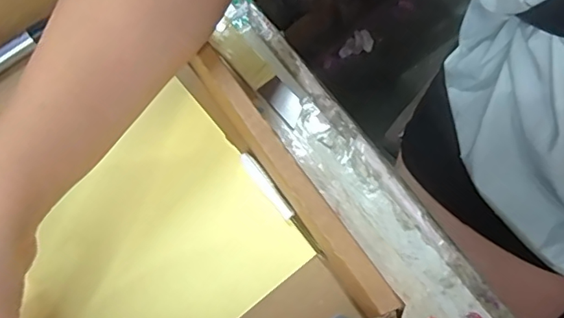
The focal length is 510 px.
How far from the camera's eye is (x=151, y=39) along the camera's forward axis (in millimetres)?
277

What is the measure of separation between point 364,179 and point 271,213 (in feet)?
0.200

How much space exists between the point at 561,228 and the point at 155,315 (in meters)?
0.289

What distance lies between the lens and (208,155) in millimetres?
339

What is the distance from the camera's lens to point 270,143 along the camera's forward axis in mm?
276

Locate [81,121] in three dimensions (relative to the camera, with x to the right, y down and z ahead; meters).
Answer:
(-0.102, -0.019, 0.267)

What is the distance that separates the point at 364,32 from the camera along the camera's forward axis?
3.926 ft

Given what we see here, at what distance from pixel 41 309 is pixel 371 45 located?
1.006m

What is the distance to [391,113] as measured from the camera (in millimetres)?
1151

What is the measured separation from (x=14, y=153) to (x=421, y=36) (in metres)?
1.057

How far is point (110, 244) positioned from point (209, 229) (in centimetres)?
6.3

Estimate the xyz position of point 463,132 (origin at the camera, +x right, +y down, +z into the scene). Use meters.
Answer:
(0.144, -0.021, 0.401)

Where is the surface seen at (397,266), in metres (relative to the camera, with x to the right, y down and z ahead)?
(0.067, 0.062, 0.292)

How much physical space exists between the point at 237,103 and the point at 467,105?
0.205 meters

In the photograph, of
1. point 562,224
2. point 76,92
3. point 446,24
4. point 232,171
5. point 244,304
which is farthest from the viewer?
point 446,24

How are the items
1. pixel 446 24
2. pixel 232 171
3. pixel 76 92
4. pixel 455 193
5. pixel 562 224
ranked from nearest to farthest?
pixel 76 92
pixel 232 171
pixel 562 224
pixel 455 193
pixel 446 24

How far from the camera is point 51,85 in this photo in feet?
0.860

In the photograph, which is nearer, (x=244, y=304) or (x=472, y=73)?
(x=244, y=304)

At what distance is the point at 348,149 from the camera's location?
0.328m

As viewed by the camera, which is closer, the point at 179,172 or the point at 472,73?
the point at 179,172

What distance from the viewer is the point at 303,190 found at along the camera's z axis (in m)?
0.262

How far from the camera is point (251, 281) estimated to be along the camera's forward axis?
0.987 feet

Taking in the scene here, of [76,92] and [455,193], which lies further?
[455,193]
